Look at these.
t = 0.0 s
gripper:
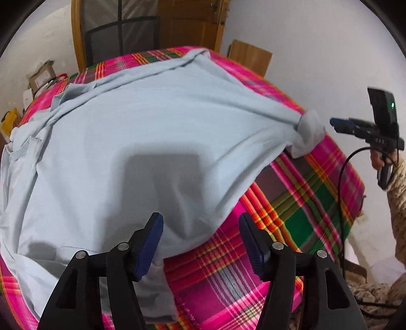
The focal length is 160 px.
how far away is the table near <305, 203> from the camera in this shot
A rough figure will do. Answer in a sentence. The table near <305, 203> lies at roughly 0.16 m from the camera.
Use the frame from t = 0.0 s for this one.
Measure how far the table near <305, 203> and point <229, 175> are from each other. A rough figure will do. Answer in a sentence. The segment joining the table near <305, 203> and point <229, 175> has a length of 0.10 m.
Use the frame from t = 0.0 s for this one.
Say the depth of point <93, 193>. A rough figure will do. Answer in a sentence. The range from the camera to point <93, 193> is 0.13 m.
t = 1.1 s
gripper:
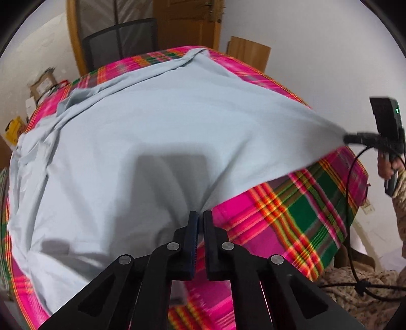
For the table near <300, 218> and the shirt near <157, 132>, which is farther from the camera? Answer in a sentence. Of the table near <300, 218> and the shirt near <157, 132>, the camera is farther from the shirt.
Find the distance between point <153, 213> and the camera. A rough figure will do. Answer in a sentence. The depth at point <153, 213> is 0.14 m.
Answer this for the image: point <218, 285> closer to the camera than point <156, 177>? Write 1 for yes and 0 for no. 1
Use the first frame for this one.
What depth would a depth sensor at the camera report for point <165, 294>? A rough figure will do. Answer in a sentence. Seen from the camera, point <165, 294> lies at a depth of 0.09 m.
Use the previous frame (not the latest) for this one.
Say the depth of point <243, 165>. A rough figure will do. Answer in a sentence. The depth of point <243, 165> is 0.17 m.
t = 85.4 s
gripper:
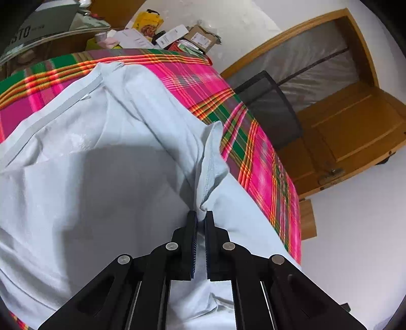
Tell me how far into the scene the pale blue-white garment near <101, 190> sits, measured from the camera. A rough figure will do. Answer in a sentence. The pale blue-white garment near <101, 190> appears at a camera distance of 0.10 m.
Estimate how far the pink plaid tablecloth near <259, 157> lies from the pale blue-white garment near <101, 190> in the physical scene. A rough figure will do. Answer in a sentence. The pink plaid tablecloth near <259, 157> lies at a distance from the pale blue-white garment near <101, 190> of about 0.37 m.
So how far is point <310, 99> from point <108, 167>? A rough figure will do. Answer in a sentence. The vector from point <310, 99> to point <108, 167> has a length of 1.83 m.
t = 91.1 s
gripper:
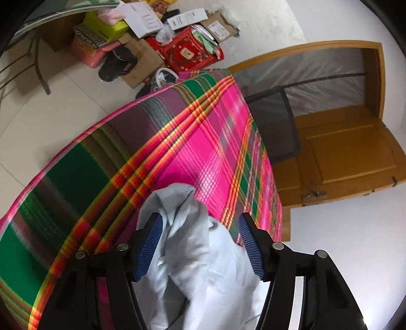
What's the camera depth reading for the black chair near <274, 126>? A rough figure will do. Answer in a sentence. The distance between the lens and the black chair near <274, 126> is 0.75 m.
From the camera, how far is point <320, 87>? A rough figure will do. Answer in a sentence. Point <320, 87> has a depth from the camera of 1.02 m.
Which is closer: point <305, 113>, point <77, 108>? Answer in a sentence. Comparing point <305, 113> and point <77, 108>, the smaller distance from the camera belongs to point <77, 108>.
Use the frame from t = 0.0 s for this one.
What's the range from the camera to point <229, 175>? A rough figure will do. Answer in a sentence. The z-distance from the camera to point <229, 175> is 0.16 m.
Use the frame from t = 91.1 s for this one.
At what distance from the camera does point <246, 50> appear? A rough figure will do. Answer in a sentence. The range from the camera to point <246, 50> is 0.80 m.
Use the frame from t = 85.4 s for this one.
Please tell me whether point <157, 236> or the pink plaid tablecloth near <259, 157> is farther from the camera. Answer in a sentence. Comparing how far point <157, 236> and the pink plaid tablecloth near <259, 157> are from the camera, the farther is the pink plaid tablecloth near <259, 157>.
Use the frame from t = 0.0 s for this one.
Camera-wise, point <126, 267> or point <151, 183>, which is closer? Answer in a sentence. Between point <151, 183> and point <126, 267>, the nearer to the camera turns out to be point <126, 267>.
